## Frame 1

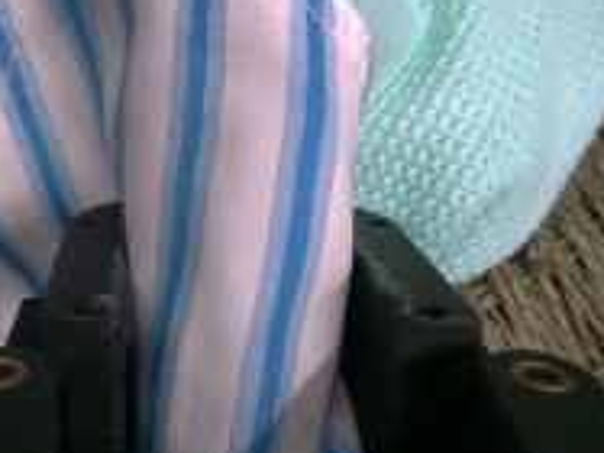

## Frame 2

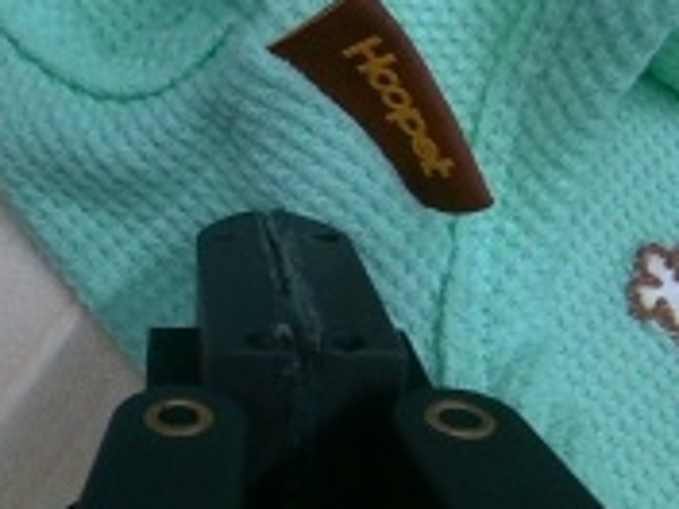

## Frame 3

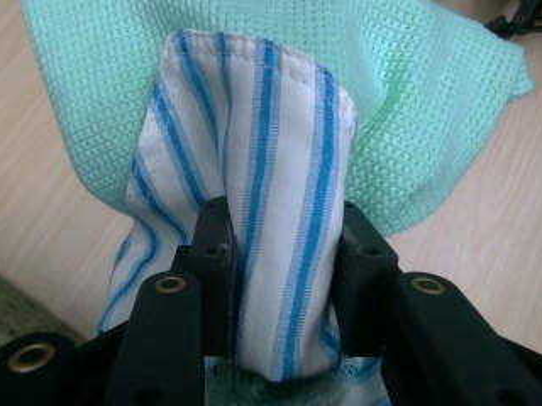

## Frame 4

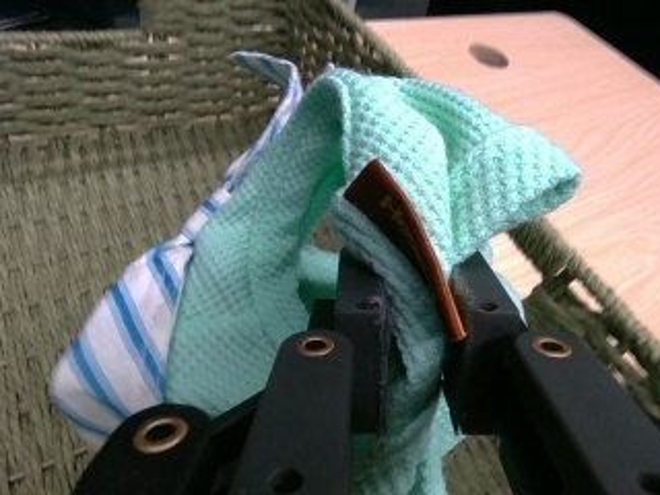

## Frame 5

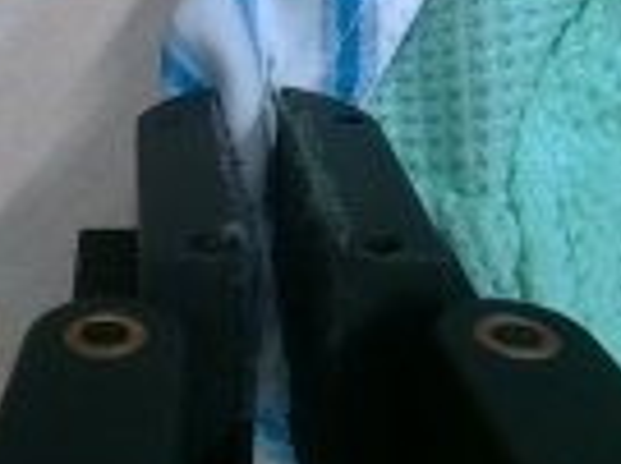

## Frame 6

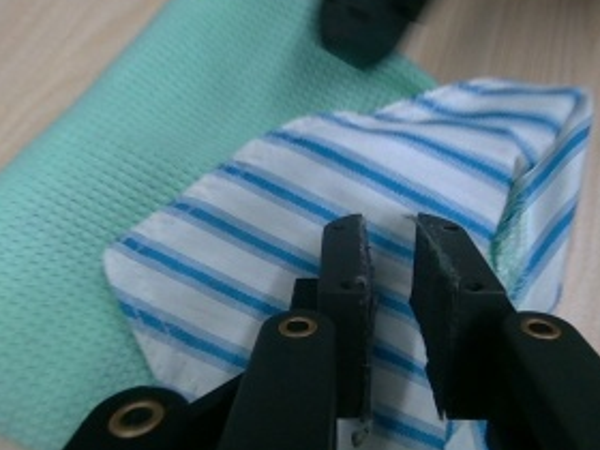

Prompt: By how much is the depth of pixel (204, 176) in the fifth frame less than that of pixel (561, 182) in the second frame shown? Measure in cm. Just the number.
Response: 2.3

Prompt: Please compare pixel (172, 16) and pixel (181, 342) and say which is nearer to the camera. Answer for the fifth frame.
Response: pixel (181, 342)

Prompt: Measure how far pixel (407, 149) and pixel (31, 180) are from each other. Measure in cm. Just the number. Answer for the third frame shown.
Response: 28.9

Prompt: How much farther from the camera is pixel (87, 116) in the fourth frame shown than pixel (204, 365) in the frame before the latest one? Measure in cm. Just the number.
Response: 21.0

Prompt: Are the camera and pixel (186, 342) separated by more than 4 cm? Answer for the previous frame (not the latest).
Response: Yep.

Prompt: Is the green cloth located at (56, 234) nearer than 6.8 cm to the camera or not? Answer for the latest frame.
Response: Nope.

